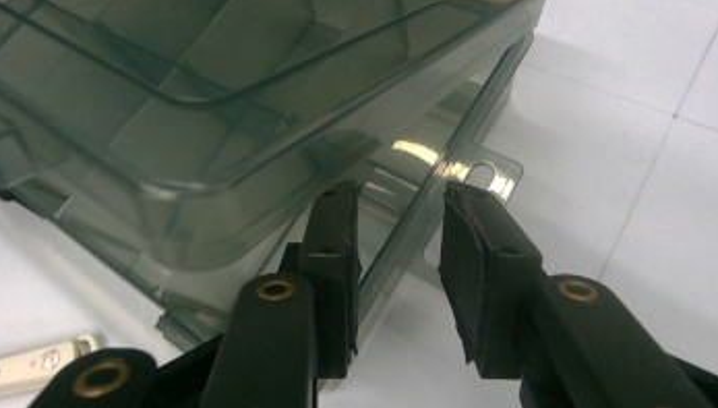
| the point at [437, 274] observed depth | 15.2 cm |
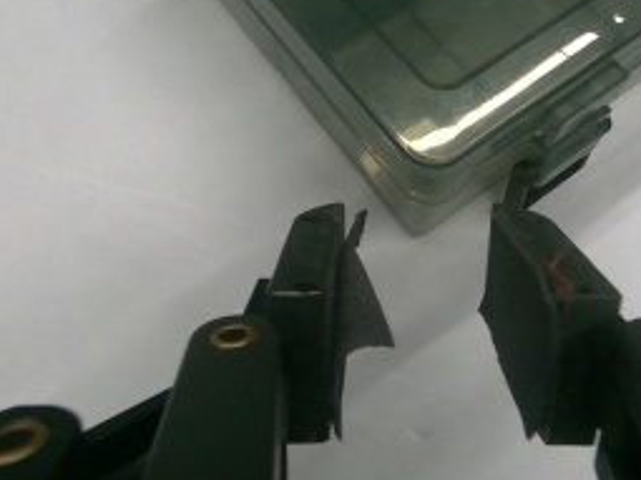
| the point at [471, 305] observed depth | 14.1 cm |
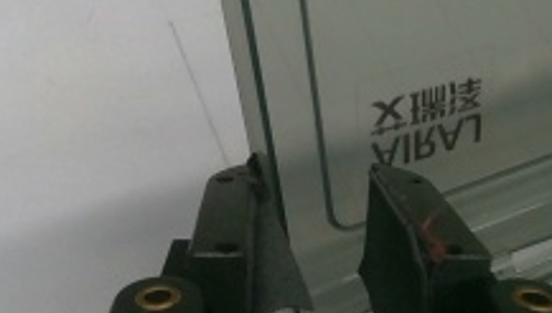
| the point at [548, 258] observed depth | 15.5 cm |
